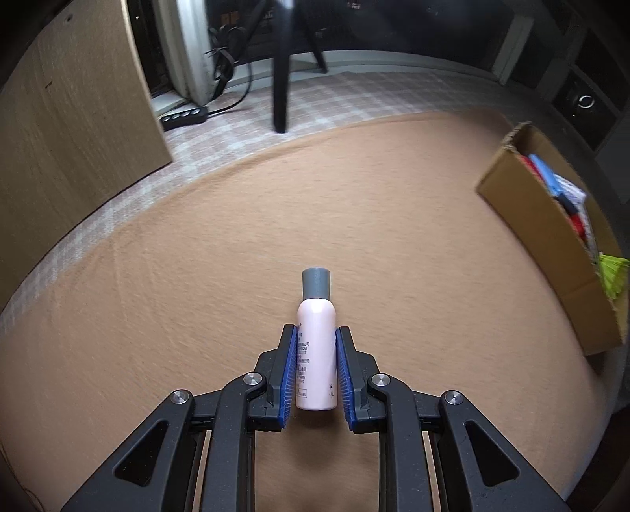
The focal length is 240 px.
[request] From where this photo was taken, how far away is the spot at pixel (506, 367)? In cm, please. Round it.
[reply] Approx. 13 centimetres.
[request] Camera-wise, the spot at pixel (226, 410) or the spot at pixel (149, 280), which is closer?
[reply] The spot at pixel (226, 410).
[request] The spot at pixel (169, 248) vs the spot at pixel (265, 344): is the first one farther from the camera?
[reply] Yes.
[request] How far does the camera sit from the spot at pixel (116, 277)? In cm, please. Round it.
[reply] Approx. 15 centimetres.
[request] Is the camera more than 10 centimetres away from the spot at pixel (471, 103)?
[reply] Yes.
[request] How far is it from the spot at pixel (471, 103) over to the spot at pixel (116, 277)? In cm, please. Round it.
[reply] Approx. 56 centimetres.
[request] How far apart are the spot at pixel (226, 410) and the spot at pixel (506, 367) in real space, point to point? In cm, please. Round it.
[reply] Approx. 19 centimetres.
